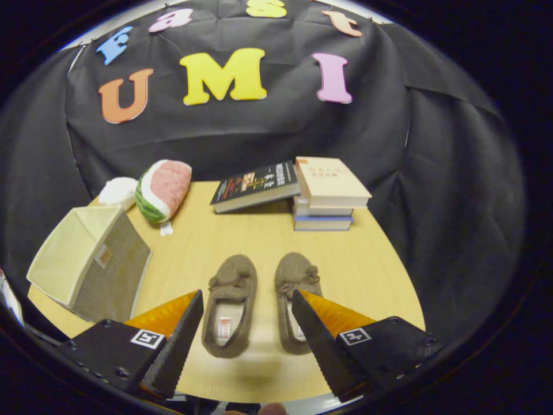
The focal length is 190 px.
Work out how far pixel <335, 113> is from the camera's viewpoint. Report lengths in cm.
About 70.3 cm
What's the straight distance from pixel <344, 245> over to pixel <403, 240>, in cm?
About 58.7 cm
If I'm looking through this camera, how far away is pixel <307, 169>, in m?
About 0.540 m
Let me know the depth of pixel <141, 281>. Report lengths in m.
About 0.300 m
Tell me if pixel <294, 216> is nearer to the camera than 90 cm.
Yes
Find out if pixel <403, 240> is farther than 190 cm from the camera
No
